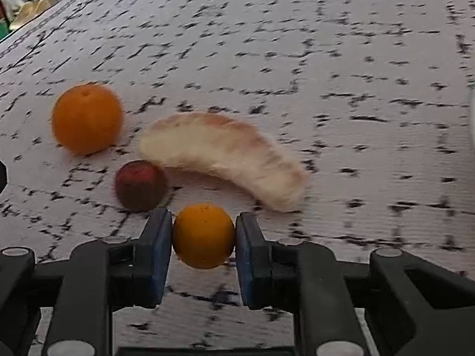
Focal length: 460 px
If some code reports x(the small orange fruit near (202, 228)) > x(the whole orange near (86, 117)) for this photo, which way across the image, right or left, does its x-axis run?
=> Right
Looking from the bottom of the picture upward, is the small orange fruit near (202, 228) seen earlier than the whole orange near (86, 117)?
=> Yes
If the small orange fruit near (202, 228) were slid straight toward the whole orange near (86, 117), would it move right or left across the image?
=> Left
Calling sorted(objects, key=lambda o: o.y) on pixel coordinates with y pointing down, which is last, the dark red fruit near (140, 183) or the whole orange near (86, 117)?
=> The dark red fruit
If a portrait-mode effect kept the foreground crisp and blurred the background, which of the dark red fruit near (140, 183) or the small orange fruit near (202, 228) would end up blurrier?
=> The dark red fruit
Suppose the lens is sharp at the distance of the small orange fruit near (202, 228). Is the dark red fruit near (140, 183) blurry from being behind the focus or in front of the focus?
=> Behind the focus
